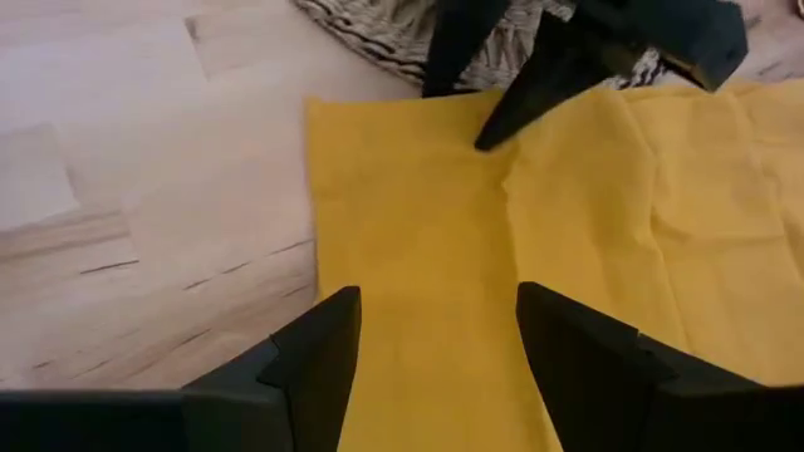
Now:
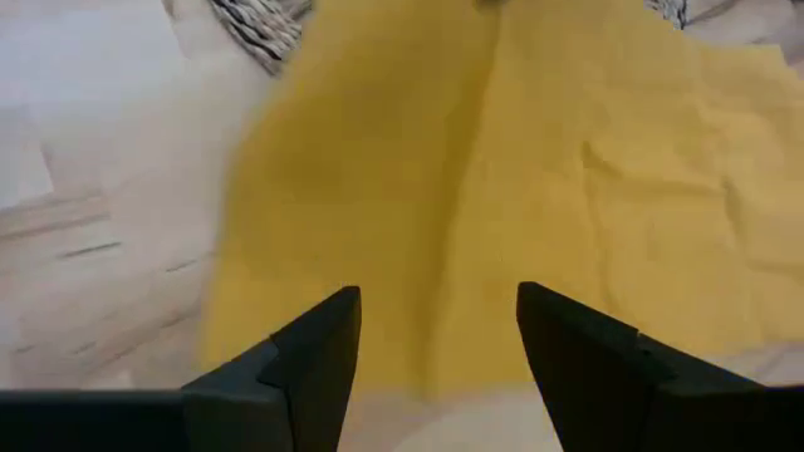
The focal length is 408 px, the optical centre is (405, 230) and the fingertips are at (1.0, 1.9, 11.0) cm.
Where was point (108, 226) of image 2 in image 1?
[127, 244]
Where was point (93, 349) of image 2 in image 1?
[106, 367]
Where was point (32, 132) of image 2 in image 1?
[53, 151]
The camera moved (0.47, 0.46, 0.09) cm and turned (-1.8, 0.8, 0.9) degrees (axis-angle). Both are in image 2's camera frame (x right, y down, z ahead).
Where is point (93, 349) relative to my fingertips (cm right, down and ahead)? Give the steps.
Match in image 1: (106, 367)
Lens distortion: small, but the point shifts too little to triangulate reliably
Estimated depth ≈ 17.6 cm
Right of the camera ≈ -13.6 cm
Down from the camera ≈ 5.2 cm
From the fingertips = (right, down, depth) − fingertips = (-13.6, 5.2, 17.6) − (1.0, 1.9, 11.0) = (-14.6, 3.3, 6.6) cm
Is that point where the fingertips would close? no
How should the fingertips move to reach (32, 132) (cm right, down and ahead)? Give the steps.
Match in image 1: (53, 151)
Lens distortion: small, but the point shifts too little to triangulate reliably
Estimated depth ≈ 18.9 cm
Right of the camera ≈ -17.5 cm
Down from the camera ≈ -4.6 cm
From the fingertips = (right, down, depth) − fingertips = (-17.5, -4.6, 18.9) − (1.0, 1.9, 11.0) = (-18.5, -6.5, 7.9) cm
Is that point where the fingertips would close? no
